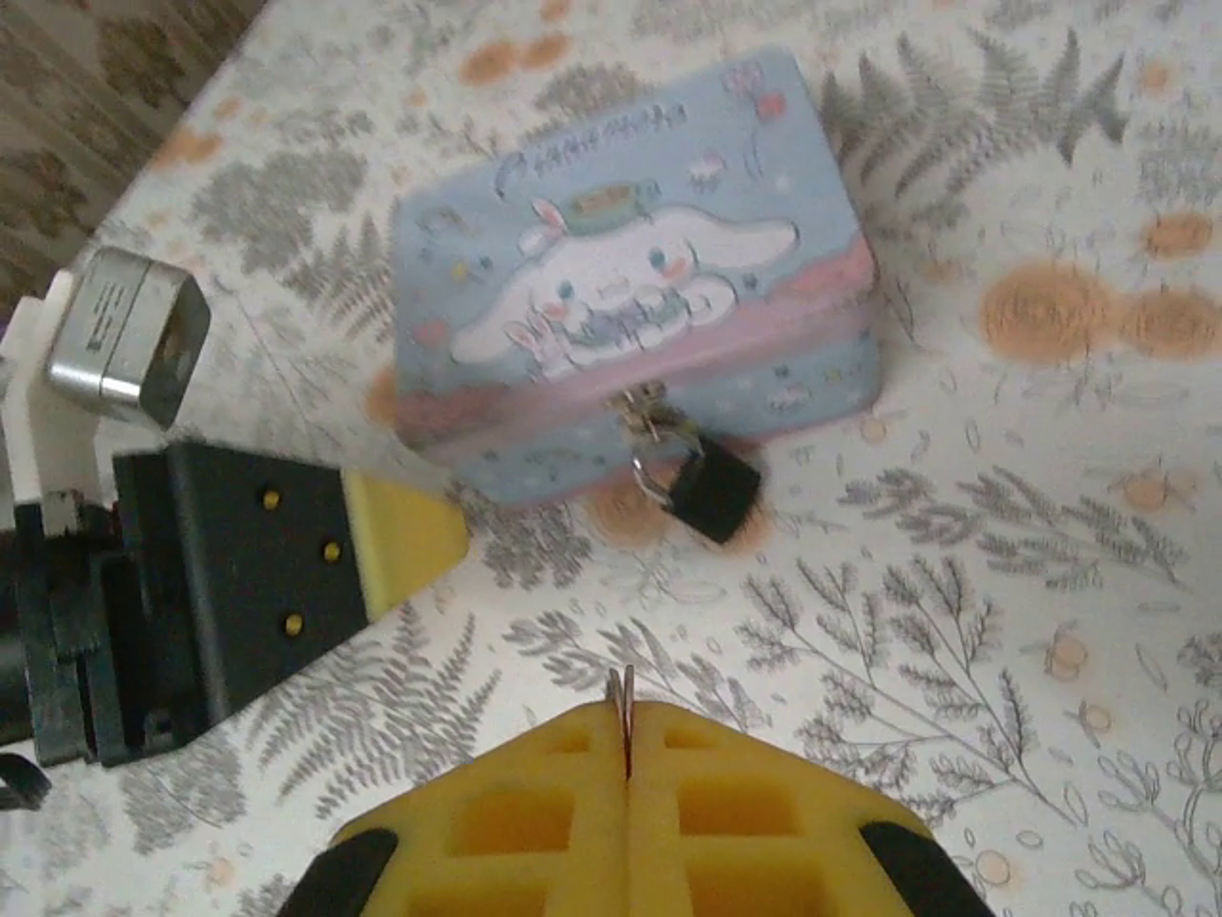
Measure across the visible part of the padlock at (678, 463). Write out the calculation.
True size ≈ 3.1 cm
Opposite edges: (649, 497), (702, 436)
Size in pixels = √((702 - 649)² + (497 - 436)²) = 81 px
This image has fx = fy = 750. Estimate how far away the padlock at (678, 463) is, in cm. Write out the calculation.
Depth = focal length · true size / size in pixels = 750 · 3.1 / 81 = 28.7 cm
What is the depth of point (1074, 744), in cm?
22.4
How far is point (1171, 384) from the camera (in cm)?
25.6
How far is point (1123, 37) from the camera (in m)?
0.320
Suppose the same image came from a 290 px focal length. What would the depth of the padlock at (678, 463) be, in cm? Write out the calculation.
Depth = focal length · true size / size in pixels = 290 · 3.1 / 81 = 11.1 cm
